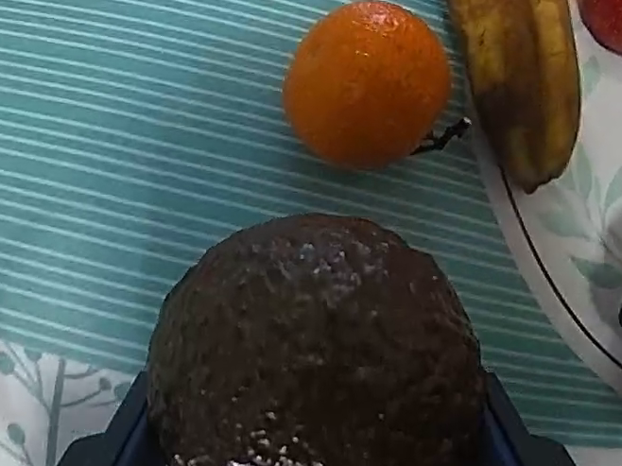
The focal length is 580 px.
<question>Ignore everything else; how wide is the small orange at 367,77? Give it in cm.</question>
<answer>About 3.5 centimetres.</answer>
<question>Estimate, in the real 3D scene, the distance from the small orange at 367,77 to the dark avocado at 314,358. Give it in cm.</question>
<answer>About 6.6 centimetres.</answer>
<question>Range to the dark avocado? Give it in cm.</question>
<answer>About 8.1 centimetres.</answer>
